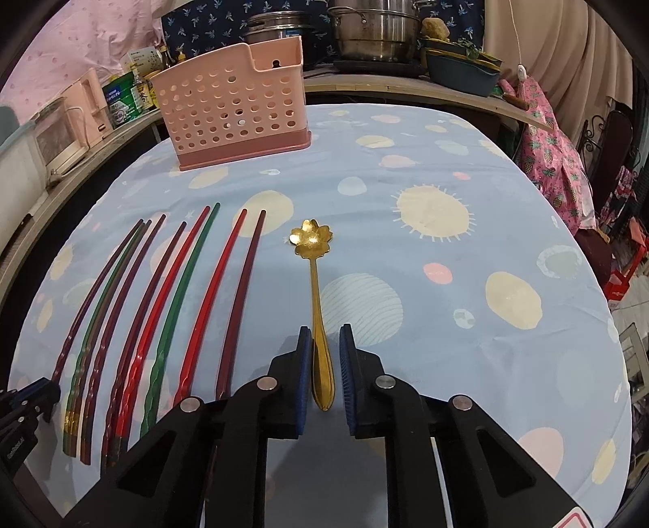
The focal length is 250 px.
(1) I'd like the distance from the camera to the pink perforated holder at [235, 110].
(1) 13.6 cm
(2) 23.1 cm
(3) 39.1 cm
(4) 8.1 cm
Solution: 2
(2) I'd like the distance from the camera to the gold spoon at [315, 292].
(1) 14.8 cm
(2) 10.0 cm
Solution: 1
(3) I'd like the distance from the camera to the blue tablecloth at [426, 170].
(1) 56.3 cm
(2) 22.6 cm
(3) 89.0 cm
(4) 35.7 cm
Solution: 2
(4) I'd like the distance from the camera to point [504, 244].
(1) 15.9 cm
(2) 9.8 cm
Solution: 1
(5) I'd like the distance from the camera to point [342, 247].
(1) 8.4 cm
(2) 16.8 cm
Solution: 2
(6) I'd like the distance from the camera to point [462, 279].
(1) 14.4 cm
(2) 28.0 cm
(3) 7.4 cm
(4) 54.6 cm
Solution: 1
